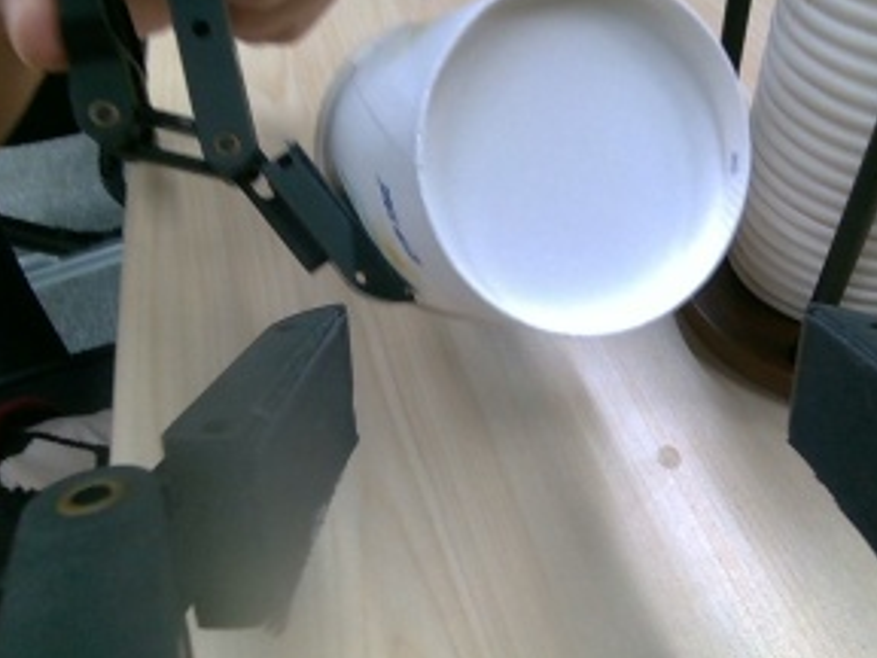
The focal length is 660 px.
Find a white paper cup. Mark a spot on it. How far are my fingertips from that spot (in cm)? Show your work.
Where the fingertips would meet: at (568, 342), depth ≈ 11.2 cm
White paper cup: at (534, 141), depth ≈ 9.5 cm
Ahead = object depth − fingertip depth = 9.5 − 11.2 = -1.7 cm
Right of the fingertips ≈ -0.6 cm
Down from the fingertips ≈ -3.0 cm
Total distance = √(ahead² + right² + down²) = √((-1.7)² + (-0.6)² + (-3.0)²) = 3.5 cm
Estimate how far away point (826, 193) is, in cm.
15.6
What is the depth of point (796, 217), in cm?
16.7
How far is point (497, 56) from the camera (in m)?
0.091
